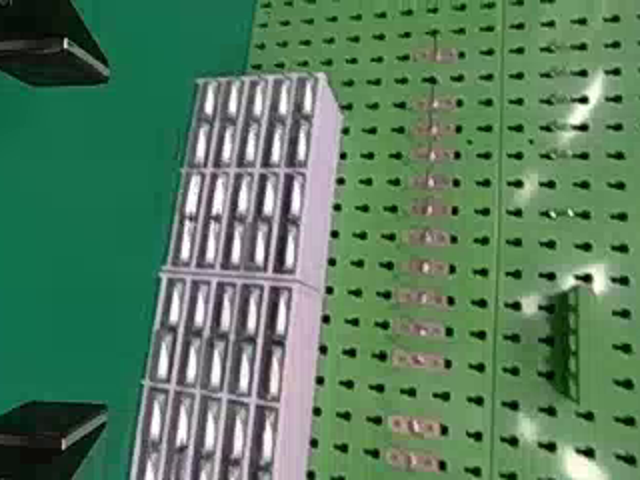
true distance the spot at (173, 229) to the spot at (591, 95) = 72.0 centimeters
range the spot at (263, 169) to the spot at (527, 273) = 44.4 centimeters
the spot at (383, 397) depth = 68.8 centimeters
